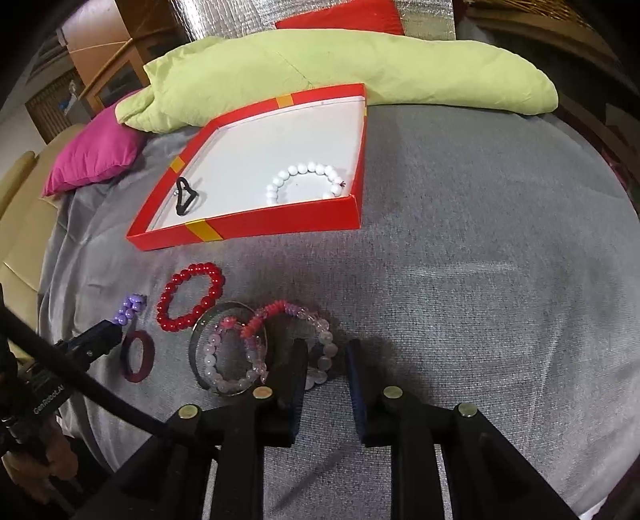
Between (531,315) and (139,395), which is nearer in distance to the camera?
(531,315)

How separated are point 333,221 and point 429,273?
0.237 feet

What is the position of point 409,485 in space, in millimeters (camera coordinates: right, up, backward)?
(19, -46, -39)

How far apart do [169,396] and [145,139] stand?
0.627 metres

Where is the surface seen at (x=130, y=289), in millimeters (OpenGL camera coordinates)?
(-211, -8, -207)

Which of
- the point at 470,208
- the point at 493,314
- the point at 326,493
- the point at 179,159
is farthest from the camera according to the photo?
the point at 179,159

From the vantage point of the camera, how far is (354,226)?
0.544 ft

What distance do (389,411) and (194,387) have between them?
0.130 metres

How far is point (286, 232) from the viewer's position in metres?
0.180

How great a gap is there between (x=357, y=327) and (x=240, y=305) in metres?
0.078

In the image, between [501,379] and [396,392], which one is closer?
[396,392]

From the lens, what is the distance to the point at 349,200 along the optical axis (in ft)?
0.476

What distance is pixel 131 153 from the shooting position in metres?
0.380

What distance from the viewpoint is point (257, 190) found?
0.217m

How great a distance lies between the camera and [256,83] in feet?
0.913

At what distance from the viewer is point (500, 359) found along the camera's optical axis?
104 millimetres

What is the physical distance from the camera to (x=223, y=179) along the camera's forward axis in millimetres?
247

